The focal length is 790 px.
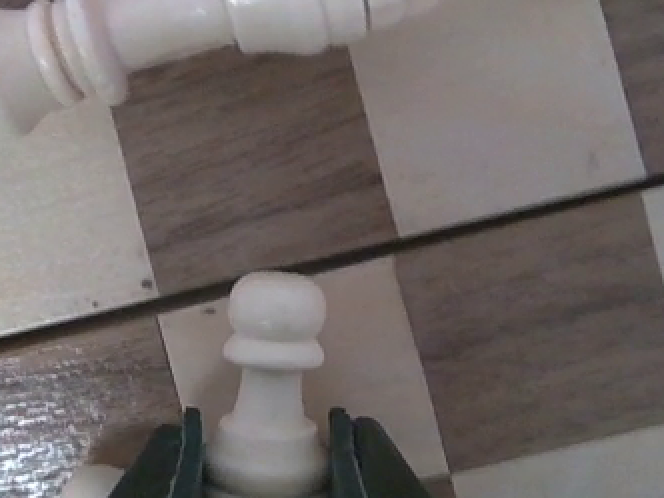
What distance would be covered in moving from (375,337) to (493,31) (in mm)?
40

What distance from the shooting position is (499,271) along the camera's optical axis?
99 mm

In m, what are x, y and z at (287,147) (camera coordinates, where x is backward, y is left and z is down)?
(-0.097, 0.006, -0.013)

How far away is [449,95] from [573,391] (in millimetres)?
39

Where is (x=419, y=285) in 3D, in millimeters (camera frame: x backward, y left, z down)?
(-99, -10, 4)

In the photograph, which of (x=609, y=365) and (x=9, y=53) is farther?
(x=609, y=365)

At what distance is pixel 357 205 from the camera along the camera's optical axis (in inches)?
3.85

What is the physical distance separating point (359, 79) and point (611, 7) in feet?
0.10

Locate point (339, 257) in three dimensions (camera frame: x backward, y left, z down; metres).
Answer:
(-0.099, -0.001, 0.001)

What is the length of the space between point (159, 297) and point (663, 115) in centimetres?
6.6

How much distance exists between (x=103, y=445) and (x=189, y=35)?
0.175 ft

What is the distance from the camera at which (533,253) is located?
0.10 metres

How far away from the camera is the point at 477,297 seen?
0.10 meters

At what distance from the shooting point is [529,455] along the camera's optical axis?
102mm

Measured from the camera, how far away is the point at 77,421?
99 mm

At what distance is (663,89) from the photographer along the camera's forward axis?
98mm

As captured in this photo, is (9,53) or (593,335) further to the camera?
(593,335)

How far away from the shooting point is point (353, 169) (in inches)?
3.83

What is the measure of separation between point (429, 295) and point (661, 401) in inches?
1.22

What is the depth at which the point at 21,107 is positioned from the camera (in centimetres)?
8.3
